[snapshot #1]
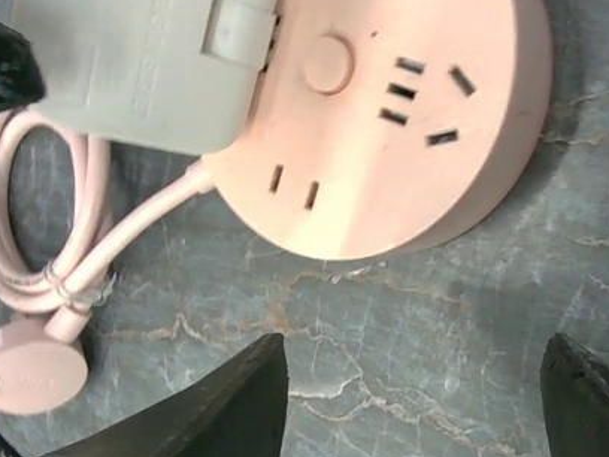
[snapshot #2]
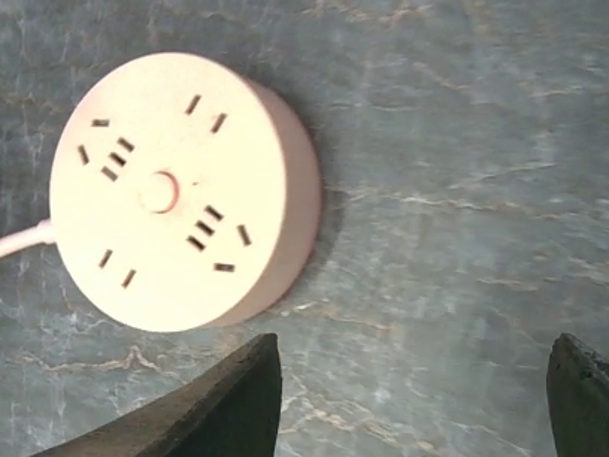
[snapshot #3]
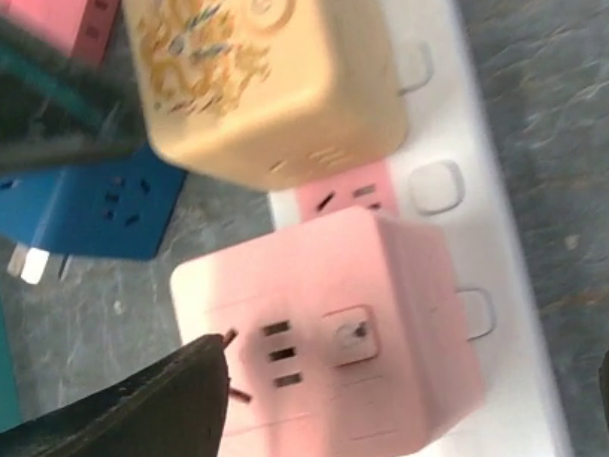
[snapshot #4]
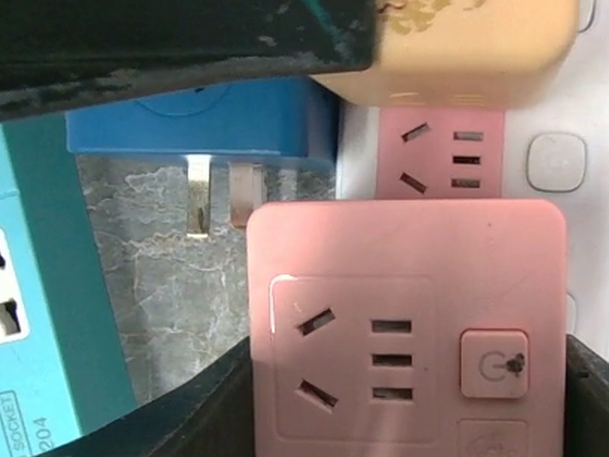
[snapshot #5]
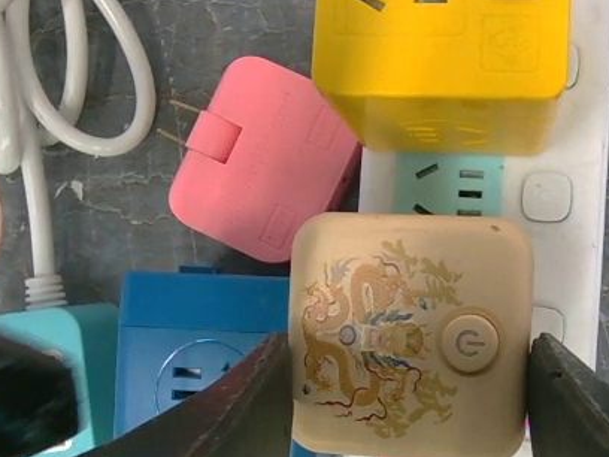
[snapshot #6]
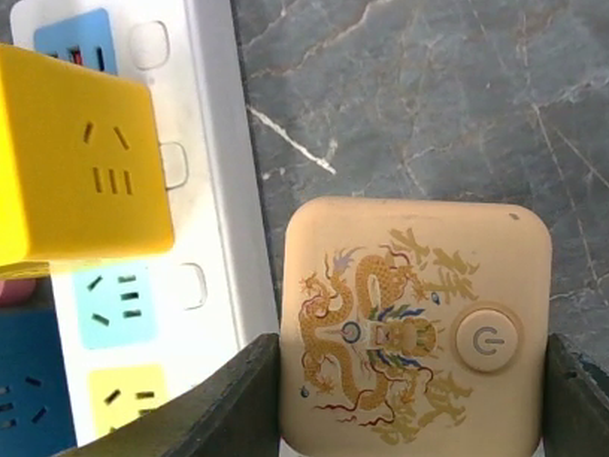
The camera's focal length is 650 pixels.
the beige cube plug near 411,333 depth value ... 129 millimetres
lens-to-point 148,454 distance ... 83 millimetres
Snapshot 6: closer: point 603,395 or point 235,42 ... point 603,395
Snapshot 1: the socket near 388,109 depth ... 159 millimetres
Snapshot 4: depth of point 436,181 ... 157 millimetres
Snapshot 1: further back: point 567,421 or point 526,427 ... point 526,427
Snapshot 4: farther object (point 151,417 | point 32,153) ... point 32,153
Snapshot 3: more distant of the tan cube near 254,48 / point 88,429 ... the tan cube near 254,48
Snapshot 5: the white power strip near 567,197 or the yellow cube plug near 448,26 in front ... the yellow cube plug
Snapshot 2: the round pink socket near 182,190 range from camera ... 240 millimetres
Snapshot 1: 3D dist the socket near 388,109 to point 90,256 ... 133 millimetres
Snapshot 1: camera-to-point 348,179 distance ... 167 millimetres
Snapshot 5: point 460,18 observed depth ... 147 millimetres
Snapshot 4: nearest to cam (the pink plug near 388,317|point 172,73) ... point 172,73
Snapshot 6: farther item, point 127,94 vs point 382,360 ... point 127,94
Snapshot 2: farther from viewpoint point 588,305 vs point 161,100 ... point 161,100
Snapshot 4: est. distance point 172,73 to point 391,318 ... 54 millimetres
